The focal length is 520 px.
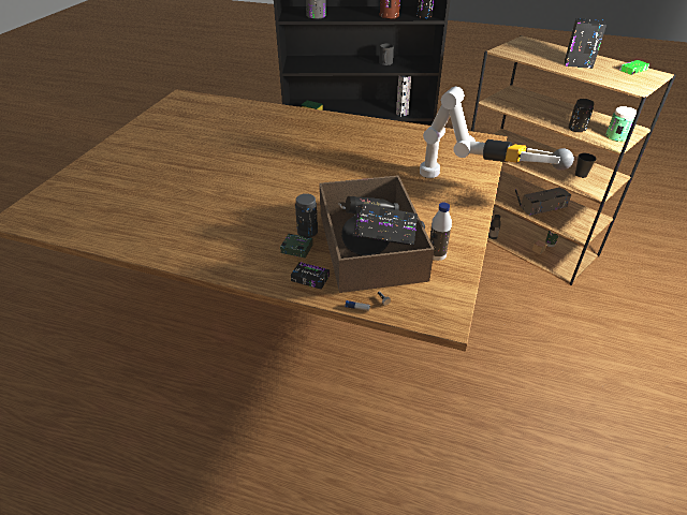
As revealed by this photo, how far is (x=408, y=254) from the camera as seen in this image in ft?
4.538

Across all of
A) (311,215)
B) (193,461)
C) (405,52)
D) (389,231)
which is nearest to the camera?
(389,231)

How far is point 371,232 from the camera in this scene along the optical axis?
1394 millimetres

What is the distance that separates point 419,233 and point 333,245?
25.4 centimetres

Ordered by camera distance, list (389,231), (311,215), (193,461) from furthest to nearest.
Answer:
(193,461)
(311,215)
(389,231)

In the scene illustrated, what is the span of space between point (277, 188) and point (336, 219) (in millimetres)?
285

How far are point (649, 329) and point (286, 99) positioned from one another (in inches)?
76.01

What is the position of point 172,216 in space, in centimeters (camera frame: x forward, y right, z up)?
(170.8, -56.8, 13.7)

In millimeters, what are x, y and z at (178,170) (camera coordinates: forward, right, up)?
(1929, -617, 328)

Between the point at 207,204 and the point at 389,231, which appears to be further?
the point at 207,204

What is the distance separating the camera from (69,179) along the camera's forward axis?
1.881 m

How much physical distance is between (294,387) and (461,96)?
3.866 feet

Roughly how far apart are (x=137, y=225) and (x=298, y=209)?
0.547 meters

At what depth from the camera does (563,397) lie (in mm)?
1873

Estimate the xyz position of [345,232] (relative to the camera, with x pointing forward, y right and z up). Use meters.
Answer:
(1.485, 0.005, 0.073)

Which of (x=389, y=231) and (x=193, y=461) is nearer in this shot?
(x=389, y=231)

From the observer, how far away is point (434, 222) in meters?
1.463

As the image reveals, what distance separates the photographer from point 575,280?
2341mm

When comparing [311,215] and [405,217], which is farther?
[311,215]

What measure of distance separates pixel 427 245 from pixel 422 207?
349 mm

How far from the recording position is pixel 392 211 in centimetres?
141.5

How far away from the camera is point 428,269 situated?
143.3cm

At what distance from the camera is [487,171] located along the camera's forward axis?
1.915 meters
